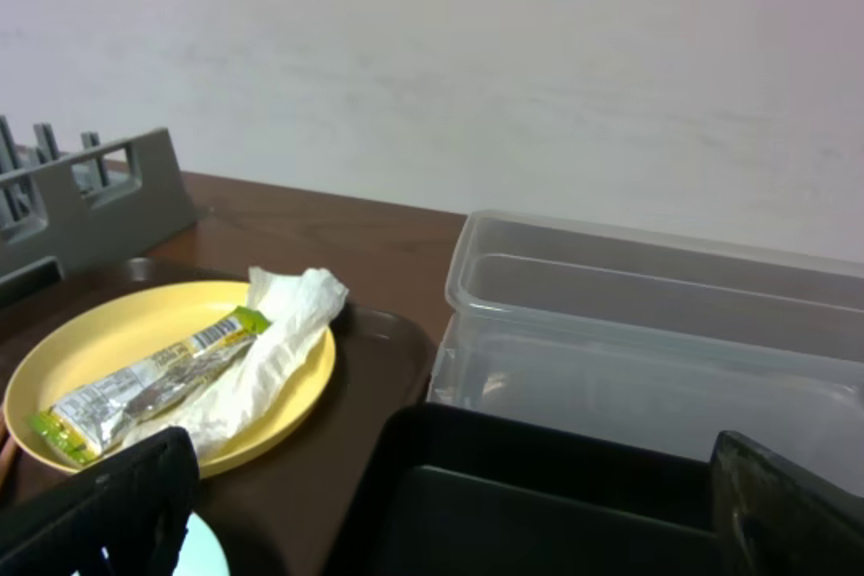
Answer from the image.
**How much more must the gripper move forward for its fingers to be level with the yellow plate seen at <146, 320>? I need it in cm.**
25.7 centimetres.

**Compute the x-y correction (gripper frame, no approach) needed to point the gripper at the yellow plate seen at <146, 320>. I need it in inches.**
Move 8.6 inches left and 4.2 inches down.

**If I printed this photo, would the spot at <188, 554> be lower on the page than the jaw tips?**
Yes.

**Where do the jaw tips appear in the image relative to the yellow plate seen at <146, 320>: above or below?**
In the image, the jaw tips are below the yellow plate seen at <146, 320>.

